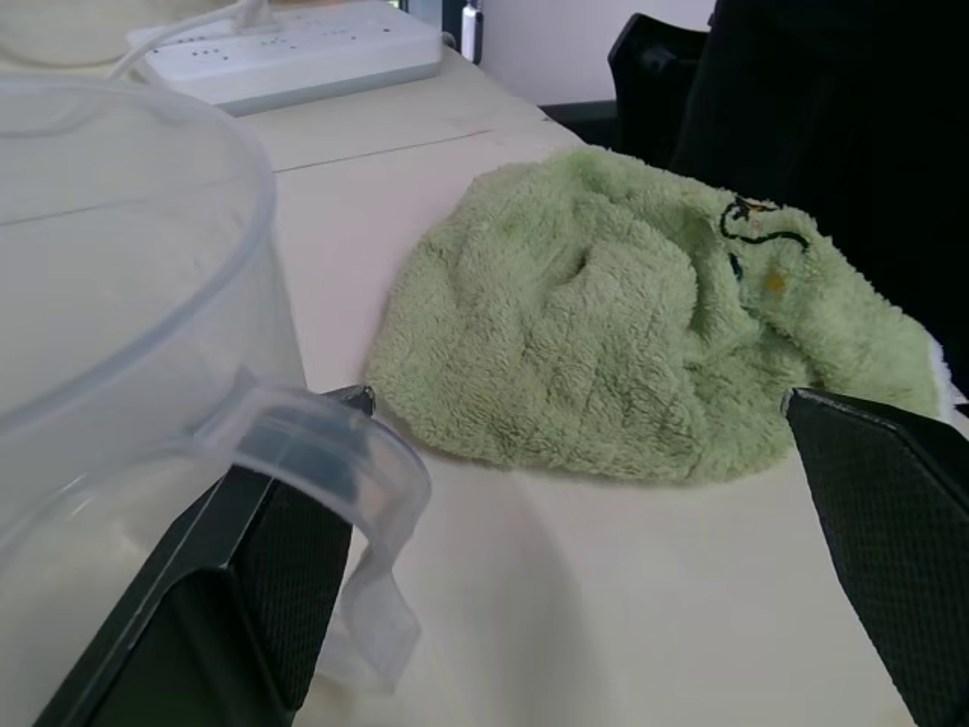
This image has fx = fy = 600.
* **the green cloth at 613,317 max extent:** 18.6cm.
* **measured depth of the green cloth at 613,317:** 17.6cm.
